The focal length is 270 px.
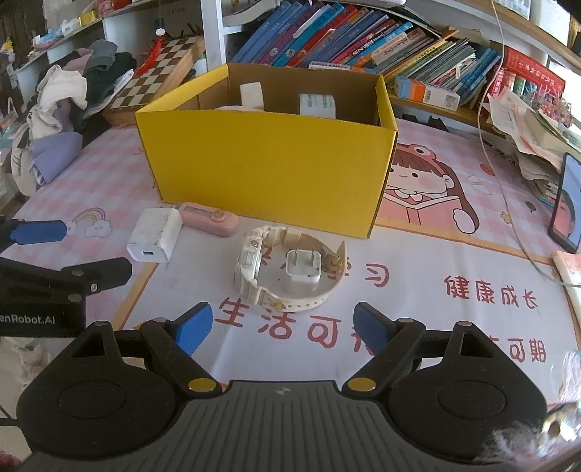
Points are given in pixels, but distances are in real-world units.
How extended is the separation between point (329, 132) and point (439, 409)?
0.18 meters

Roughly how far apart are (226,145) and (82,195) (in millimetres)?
271

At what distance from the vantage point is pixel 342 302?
0.21m

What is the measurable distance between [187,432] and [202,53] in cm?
73.0

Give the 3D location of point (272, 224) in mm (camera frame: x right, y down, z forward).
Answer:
(-9, -18, 272)

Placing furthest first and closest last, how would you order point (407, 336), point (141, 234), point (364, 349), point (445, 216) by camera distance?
1. point (445, 216)
2. point (141, 234)
3. point (364, 349)
4. point (407, 336)

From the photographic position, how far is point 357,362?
0.591ft

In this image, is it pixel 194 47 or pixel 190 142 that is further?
pixel 194 47

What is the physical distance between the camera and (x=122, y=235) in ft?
0.88

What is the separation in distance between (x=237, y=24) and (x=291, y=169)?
492 mm

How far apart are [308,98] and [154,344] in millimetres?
327

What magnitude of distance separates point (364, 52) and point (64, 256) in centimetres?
65.9

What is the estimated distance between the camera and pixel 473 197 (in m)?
0.31

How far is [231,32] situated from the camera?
18.78 inches

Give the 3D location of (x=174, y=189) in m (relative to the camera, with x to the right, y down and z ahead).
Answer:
(-0.117, -0.058, 0.278)

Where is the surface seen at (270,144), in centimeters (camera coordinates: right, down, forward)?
(-0.9, -7.8, 20.7)

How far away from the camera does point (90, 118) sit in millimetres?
446

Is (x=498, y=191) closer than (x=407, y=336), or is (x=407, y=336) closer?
(x=407, y=336)

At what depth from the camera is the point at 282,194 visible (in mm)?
244

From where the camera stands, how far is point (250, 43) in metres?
0.52

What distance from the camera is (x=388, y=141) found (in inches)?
6.99

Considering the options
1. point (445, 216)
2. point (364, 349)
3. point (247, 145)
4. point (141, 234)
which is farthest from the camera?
point (445, 216)

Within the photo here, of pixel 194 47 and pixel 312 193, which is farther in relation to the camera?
pixel 194 47
